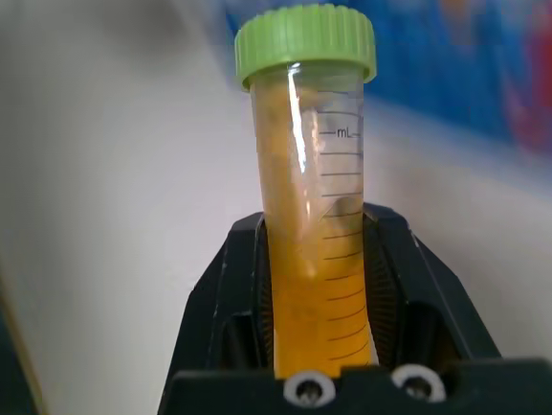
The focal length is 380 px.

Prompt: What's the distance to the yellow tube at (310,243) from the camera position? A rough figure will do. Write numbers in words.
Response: nine centimetres

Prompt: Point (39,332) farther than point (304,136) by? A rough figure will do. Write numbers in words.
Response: nine centimetres

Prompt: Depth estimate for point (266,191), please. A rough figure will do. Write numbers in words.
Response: nine centimetres

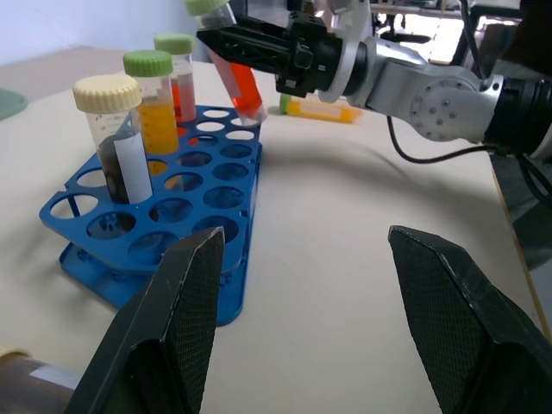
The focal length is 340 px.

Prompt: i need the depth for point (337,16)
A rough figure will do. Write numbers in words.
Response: thirty centimetres

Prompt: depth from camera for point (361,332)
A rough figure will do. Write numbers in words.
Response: twenty-one centimetres

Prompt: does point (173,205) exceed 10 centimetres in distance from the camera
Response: yes

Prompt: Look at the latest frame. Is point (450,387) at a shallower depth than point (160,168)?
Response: yes

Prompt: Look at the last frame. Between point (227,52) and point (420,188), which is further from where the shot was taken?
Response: point (420,188)

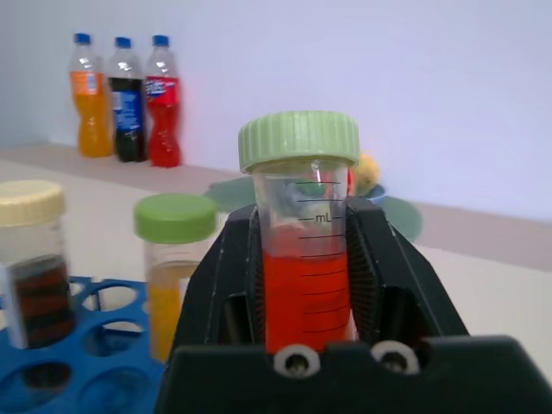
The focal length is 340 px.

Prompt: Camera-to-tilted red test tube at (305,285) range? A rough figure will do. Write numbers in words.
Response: nine centimetres

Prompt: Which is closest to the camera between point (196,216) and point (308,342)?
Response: point (308,342)

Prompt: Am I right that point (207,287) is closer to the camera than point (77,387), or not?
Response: yes

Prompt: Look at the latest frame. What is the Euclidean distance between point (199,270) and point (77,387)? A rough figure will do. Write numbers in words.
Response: thirteen centimetres

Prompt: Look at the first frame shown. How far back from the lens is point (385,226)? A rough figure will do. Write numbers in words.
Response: eight centimetres

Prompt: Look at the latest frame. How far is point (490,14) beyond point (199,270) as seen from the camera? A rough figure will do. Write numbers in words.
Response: forty-one centimetres

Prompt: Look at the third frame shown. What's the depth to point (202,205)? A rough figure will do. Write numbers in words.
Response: fifteen centimetres

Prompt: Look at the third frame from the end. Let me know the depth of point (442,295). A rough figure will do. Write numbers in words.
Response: seven centimetres

